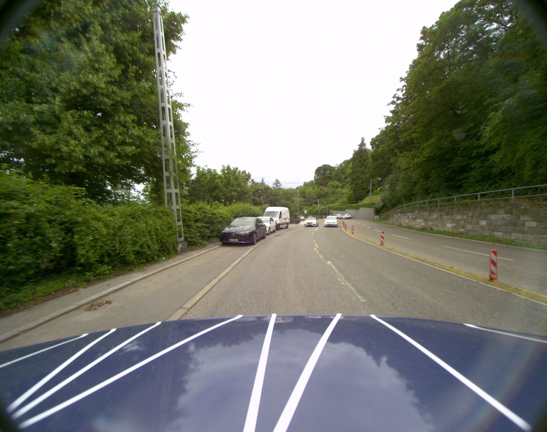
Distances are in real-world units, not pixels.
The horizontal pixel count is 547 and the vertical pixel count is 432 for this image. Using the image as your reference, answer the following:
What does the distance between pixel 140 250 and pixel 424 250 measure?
37.3ft

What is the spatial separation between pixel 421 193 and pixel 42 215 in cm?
2824

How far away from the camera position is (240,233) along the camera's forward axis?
9.55 metres

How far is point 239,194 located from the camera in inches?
967

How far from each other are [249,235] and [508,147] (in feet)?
47.8

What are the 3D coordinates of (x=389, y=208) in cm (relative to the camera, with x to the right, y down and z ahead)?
(2250, -189, 3745)

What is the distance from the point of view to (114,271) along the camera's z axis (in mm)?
5138

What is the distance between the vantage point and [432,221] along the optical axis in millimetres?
16346

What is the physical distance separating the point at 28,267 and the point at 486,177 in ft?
69.7

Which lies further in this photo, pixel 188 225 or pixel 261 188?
pixel 261 188

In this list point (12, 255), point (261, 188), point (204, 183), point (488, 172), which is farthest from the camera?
point (261, 188)

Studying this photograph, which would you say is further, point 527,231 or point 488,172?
point 488,172

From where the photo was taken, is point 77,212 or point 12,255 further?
point 77,212

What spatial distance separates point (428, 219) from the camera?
17186 mm

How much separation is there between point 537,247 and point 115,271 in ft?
53.3

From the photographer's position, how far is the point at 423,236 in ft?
49.8

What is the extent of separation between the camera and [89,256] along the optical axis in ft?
14.1

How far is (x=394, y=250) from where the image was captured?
29.1 ft

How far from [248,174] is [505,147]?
138 feet

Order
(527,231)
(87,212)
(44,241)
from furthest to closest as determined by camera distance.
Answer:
1. (527,231)
2. (87,212)
3. (44,241)

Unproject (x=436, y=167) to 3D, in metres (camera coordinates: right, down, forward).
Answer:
(16.75, -5.19, 19.84)

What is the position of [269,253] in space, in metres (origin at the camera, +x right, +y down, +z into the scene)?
(-0.24, 1.58, 8.71)

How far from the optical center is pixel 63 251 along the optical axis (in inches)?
155
